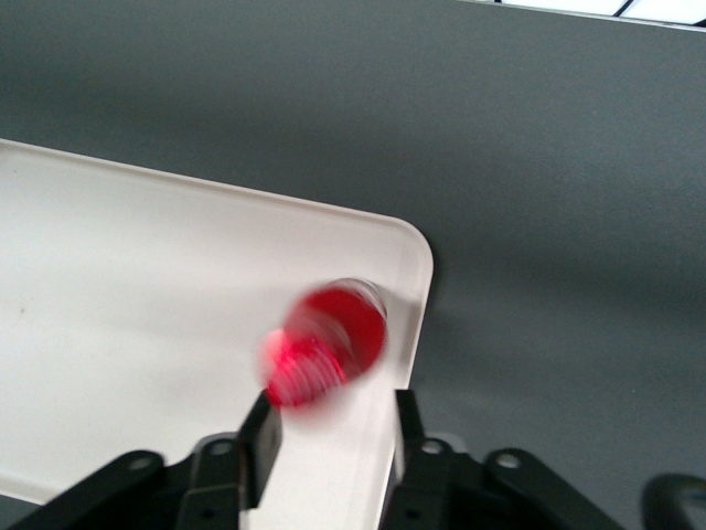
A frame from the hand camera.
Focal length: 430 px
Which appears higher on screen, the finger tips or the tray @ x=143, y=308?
The tray @ x=143, y=308.
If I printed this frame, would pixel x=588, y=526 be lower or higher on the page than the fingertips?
Lower.
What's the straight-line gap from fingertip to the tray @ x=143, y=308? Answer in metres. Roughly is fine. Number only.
0.22
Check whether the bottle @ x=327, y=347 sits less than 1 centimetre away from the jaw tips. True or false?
False.
